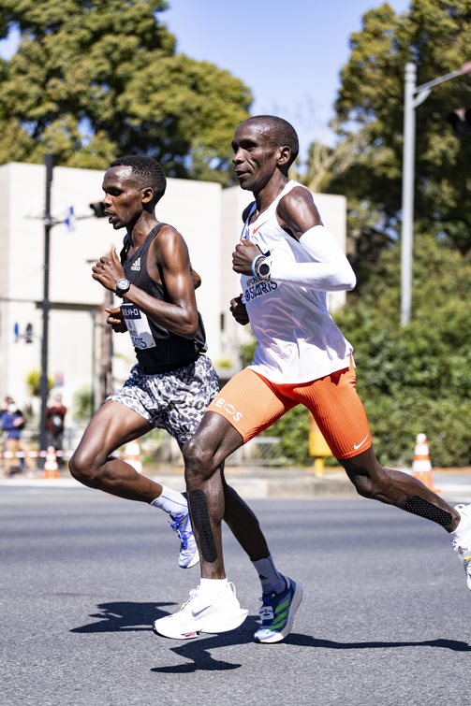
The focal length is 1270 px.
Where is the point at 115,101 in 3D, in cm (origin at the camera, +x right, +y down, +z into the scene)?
(-437, -919, 4634)

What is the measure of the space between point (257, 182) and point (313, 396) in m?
0.92

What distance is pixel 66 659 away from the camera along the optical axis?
511cm

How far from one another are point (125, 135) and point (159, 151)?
1.44 metres

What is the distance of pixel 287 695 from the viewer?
178 inches

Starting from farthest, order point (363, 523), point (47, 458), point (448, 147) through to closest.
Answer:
point (448, 147)
point (47, 458)
point (363, 523)

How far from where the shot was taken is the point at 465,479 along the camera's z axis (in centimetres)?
2109

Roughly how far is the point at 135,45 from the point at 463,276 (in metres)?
14.9

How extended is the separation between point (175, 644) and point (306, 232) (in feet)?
6.28

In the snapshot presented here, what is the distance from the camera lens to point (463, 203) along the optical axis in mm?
45219

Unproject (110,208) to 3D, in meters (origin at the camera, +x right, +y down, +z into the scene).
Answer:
(-0.56, -0.65, 5.74)

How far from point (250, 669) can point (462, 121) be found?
1022 centimetres

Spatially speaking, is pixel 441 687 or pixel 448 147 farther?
pixel 448 147

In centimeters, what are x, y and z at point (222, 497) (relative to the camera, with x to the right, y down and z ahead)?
(-5, 58, 512)

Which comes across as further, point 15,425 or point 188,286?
point 15,425

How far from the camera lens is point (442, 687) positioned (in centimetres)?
466

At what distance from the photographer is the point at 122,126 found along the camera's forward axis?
156 ft

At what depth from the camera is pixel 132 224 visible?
5.81 m

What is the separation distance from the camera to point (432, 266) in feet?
142

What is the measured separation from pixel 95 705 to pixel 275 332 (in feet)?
5.60

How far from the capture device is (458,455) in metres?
24.9

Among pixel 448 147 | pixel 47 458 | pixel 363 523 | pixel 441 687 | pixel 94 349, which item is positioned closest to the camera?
pixel 441 687

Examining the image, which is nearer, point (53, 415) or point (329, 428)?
point (329, 428)
